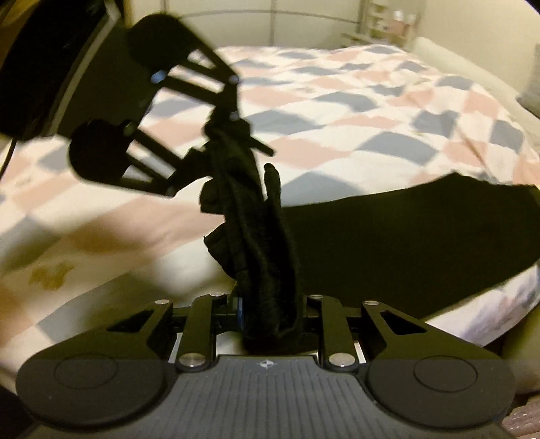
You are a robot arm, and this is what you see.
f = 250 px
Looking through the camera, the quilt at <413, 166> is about 0.40m away.
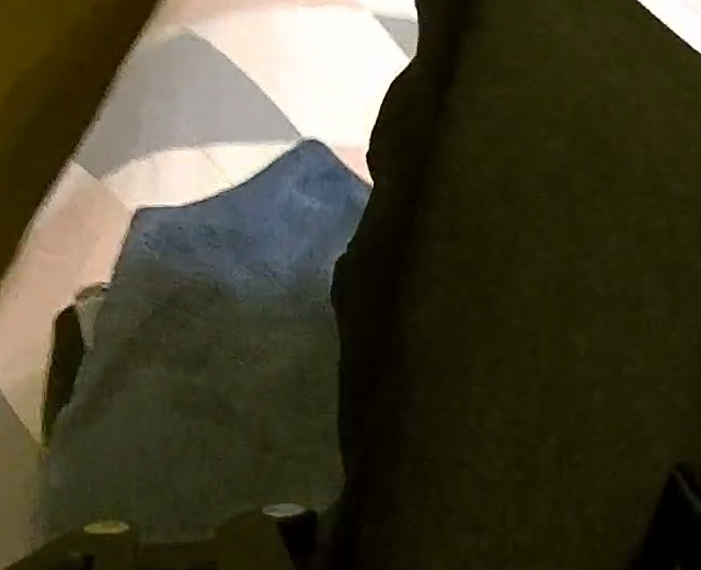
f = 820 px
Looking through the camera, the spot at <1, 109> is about 1.19m away.
